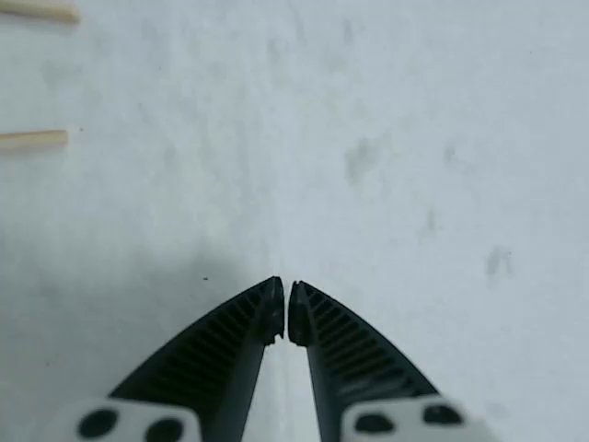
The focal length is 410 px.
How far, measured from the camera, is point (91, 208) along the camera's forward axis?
0.15 m

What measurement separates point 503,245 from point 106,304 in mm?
188

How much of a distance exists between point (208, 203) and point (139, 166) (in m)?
0.03

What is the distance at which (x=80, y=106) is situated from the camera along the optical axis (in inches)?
5.94

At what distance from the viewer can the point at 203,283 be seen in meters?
0.16

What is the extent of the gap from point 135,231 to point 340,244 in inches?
3.27

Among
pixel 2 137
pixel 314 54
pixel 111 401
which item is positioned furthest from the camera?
pixel 314 54

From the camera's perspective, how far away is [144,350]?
0.15 metres

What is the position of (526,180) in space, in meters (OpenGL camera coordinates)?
(0.121, 0.022, -0.228)

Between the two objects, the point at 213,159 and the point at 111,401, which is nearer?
the point at 111,401

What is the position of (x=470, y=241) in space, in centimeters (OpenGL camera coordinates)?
(8.4, -1.0, -20.9)

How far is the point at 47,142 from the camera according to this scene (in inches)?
5.71

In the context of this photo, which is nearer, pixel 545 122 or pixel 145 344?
pixel 145 344

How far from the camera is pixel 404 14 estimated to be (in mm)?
209

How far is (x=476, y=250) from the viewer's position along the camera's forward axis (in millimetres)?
210

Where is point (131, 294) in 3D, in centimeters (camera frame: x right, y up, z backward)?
(-6.2, -2.6, -14.8)

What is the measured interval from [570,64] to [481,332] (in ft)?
0.57

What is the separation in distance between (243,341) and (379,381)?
34mm

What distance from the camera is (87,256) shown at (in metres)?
0.14

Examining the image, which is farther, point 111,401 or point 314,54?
point 314,54

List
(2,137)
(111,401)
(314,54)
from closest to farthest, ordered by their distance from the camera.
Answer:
(111,401) < (2,137) < (314,54)

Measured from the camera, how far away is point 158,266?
6.01 inches

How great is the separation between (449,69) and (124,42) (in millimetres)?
155
